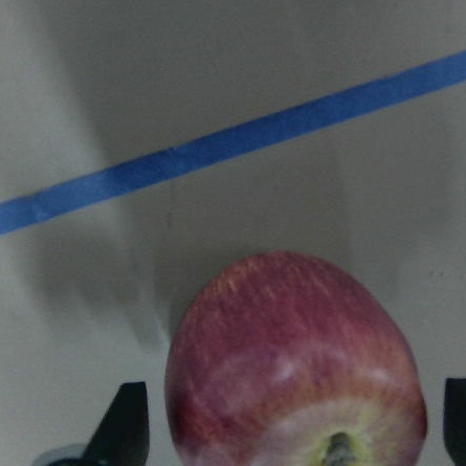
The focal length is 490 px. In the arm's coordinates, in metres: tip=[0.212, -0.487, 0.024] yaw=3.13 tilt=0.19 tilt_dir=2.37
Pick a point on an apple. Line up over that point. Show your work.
Apple: at (292, 372)
Going straight down, the gripper lands at: (292, 390)
Error right in the image ~ -0.006 m
Error up in the image ~ 0.027 m
Image right, in the arm's axes = (cos(yaw), sin(yaw)) = (cos(3.13), sin(3.13)) = (-1.000, 0.012)
Image up, in the arm's axes = (-sin(yaw), cos(yaw)) = (-0.012, -1.000)
Move = error right * image right + error up * image up = -0.006 * (-1.000, 0.012) + 0.027 * (-0.012, -1.000) = (0.006, -0.027) m
Target = tip + move = (0.212, -0.487) + (0.006, -0.027) = (0.218, -0.514) m
Distance to move = sqrt(0.006**2 + (-0.027)**2) = 0.028 m
Lined up already (within 0.02 m)? 0.028 >= 0.02, so no
